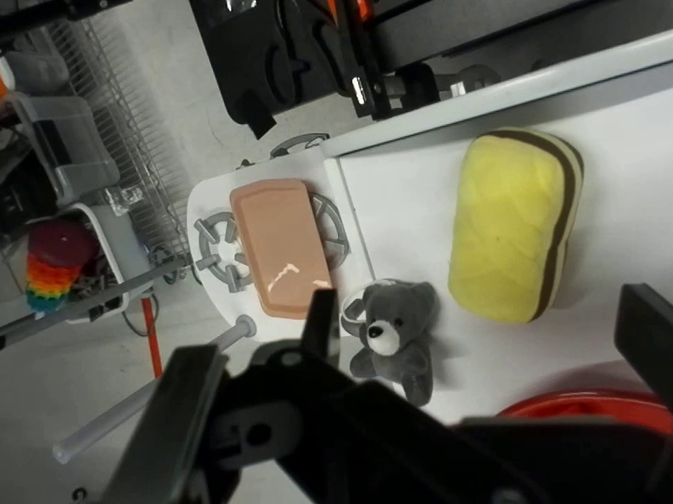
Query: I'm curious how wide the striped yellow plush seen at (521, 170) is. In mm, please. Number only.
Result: 48
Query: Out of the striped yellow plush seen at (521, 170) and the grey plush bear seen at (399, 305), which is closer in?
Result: striped yellow plush
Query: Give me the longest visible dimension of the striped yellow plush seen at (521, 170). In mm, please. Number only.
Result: 84
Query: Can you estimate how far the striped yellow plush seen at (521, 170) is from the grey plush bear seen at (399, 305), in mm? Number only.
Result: 106
